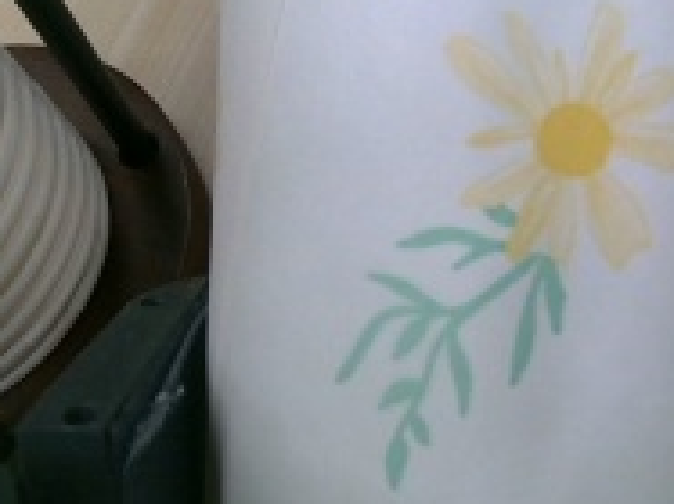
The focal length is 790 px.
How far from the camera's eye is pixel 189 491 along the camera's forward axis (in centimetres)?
7.6

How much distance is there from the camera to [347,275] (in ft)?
0.191

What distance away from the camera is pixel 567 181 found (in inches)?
2.17

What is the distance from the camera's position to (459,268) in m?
0.056

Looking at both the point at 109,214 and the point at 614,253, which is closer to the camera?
the point at 614,253

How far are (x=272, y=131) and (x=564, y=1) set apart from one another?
2.4cm

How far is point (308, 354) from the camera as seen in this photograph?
0.060m

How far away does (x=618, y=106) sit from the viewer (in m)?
0.055

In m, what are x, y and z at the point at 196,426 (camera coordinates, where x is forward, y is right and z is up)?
(0.077, -0.014, -0.017)

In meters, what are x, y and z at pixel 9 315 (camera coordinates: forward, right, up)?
(0.137, -0.055, -0.011)

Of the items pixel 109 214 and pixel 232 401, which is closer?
pixel 232 401

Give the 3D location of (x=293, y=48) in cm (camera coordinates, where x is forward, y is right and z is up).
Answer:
(6.1, -0.3, 1.5)

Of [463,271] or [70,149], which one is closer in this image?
[463,271]

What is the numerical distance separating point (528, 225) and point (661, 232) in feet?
0.034

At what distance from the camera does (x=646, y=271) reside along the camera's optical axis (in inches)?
2.20

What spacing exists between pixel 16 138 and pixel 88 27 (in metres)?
0.084

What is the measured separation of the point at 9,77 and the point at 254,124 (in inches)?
3.34

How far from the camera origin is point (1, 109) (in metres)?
0.128

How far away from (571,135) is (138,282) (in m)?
0.113

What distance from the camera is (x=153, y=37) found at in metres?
0.198

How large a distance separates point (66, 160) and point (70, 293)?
0.024 meters
